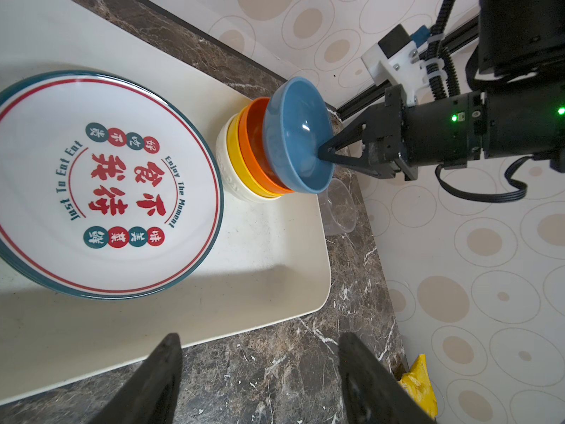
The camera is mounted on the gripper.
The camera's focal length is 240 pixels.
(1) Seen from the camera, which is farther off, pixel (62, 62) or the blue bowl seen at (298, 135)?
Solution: blue bowl seen at (298, 135)
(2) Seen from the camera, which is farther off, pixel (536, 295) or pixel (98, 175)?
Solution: pixel (536, 295)
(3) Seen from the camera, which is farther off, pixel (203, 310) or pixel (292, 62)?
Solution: pixel (292, 62)
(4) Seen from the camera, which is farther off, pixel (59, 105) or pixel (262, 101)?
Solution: pixel (262, 101)
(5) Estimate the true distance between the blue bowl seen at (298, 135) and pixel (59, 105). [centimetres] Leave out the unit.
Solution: 24.1
